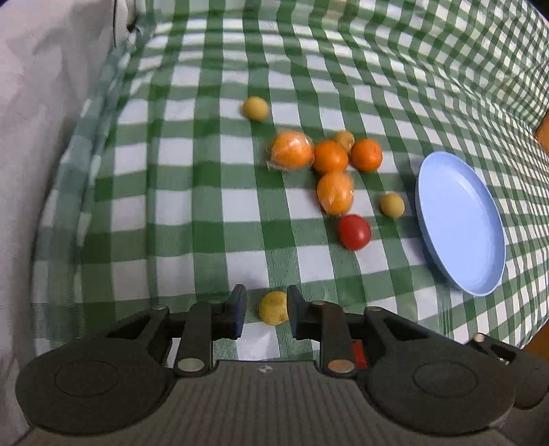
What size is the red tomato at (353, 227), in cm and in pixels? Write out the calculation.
Physical size ≈ 3.3 cm
Edge pixels: (351, 214), (357, 250)
Size in the image = sqrt((357 - 351)^2 + (250 - 214)^2) = 36 px
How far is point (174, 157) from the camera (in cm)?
22.1
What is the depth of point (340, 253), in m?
0.227
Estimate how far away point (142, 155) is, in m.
0.214
